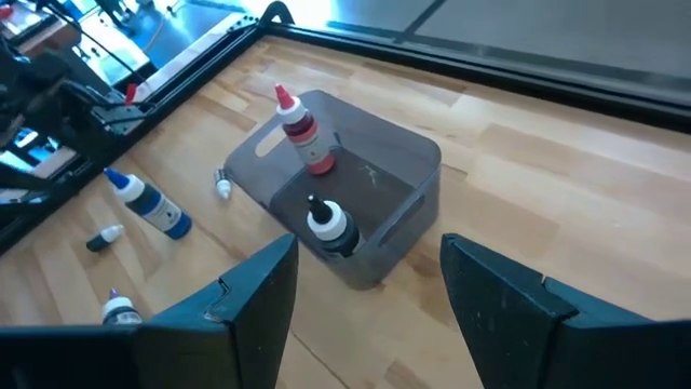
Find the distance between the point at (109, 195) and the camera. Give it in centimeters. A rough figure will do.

55 centimeters.

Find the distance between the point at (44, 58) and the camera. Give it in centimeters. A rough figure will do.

35 centimeters.

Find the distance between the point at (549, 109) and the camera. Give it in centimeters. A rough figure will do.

38 centimeters.

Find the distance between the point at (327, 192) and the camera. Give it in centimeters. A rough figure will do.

41 centimeters.

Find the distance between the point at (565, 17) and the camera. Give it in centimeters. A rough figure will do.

162 centimeters.

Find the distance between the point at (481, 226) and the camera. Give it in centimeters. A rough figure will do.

33 centimeters.

